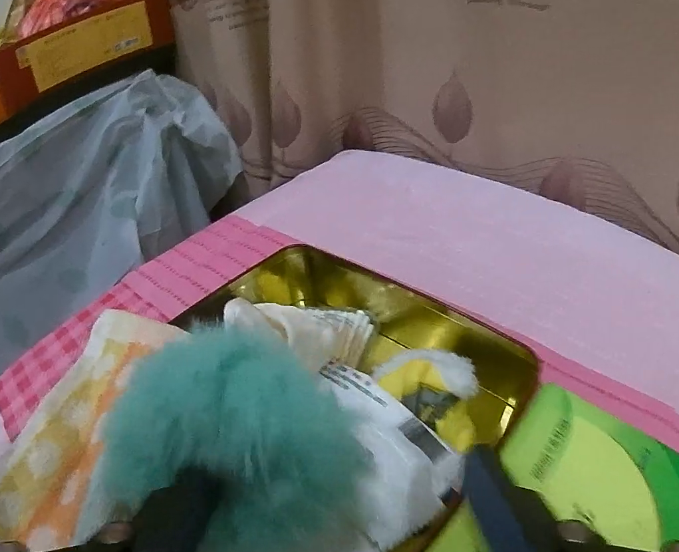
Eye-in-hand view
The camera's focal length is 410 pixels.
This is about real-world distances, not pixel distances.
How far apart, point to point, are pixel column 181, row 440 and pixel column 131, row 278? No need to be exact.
295 mm

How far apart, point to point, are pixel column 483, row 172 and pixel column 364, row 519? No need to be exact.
408 mm

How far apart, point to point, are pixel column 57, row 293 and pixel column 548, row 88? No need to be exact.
811 mm

